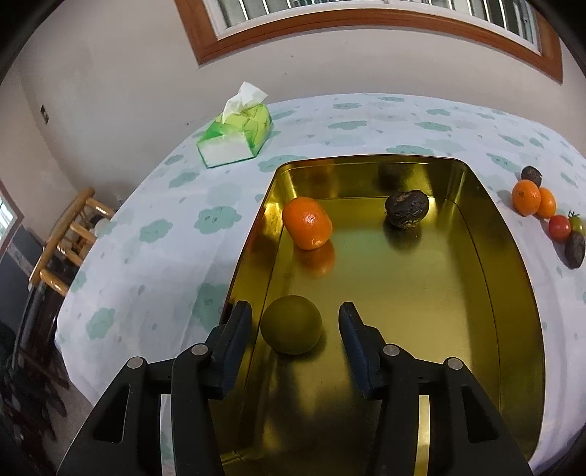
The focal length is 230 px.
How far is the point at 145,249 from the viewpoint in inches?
9.88

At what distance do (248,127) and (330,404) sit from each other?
353 millimetres

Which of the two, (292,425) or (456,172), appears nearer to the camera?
(292,425)

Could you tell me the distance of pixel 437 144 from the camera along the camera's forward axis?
260mm

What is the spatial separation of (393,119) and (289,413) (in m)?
0.442

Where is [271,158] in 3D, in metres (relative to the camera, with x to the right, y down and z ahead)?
(-0.034, -0.131, 0.312)

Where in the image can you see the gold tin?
(513, 278)

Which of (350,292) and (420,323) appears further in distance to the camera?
(350,292)

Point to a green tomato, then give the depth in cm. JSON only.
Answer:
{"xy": [291, 325], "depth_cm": 11.4}

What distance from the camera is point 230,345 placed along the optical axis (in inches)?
3.11

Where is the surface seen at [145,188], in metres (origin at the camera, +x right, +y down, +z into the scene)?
(-0.314, -0.126, 0.388)

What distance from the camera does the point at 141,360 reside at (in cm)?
6.3

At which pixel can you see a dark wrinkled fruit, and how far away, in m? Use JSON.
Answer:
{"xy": [407, 209], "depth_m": 0.161}

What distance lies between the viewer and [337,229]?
0.645 feet

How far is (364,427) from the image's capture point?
97 mm

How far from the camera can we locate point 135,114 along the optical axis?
32.49 inches

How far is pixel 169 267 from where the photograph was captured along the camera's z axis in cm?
21.9

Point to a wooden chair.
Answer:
(65, 241)

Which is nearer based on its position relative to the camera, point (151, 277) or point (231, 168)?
point (151, 277)

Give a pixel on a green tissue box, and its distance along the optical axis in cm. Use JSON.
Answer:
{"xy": [236, 137], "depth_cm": 30.3}

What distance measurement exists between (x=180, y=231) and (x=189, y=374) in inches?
9.00

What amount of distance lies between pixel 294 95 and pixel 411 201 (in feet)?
2.451
